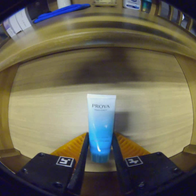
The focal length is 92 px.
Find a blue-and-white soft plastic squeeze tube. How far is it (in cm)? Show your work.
Position in the image: (101, 122)
Edge pixels: (88, 128), (113, 129)
Apparent size = √((113 − 88)² + (129 − 128)²) = 25 px
Actual size ≈ 3.1 cm
Depth = focal length × actual size / apparent size = 92 × 3.1 / 25 = 11.4 cm
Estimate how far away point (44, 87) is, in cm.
14.9
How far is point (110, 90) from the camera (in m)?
0.145
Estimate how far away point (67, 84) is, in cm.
14.9
